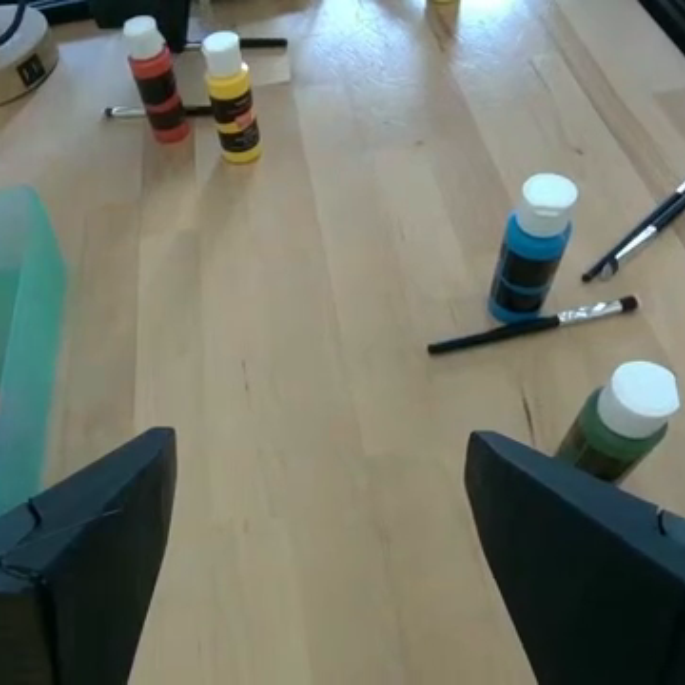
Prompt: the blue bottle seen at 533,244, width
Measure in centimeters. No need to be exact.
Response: The blue bottle seen at 533,244: about 3 centimeters.

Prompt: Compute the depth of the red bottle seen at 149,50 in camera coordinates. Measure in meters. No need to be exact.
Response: The red bottle seen at 149,50 sits about 0.48 meters away.

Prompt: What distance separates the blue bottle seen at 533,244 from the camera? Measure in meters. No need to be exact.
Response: Estimated at 0.34 meters.

